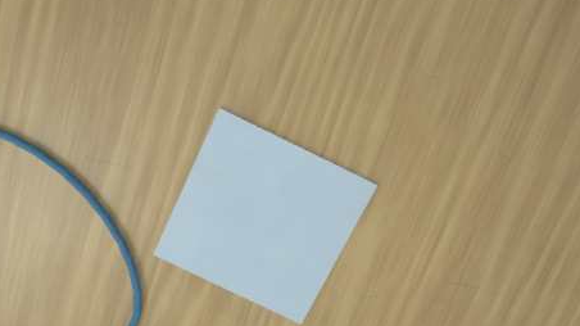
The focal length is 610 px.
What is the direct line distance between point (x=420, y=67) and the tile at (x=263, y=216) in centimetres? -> approx 12.7 centimeters
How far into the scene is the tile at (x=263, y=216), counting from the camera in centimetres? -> Around 36.8 centimeters.
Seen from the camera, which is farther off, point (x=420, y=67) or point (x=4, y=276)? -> That would be point (x=4, y=276).
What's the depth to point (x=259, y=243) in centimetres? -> That's 37.3 centimeters.
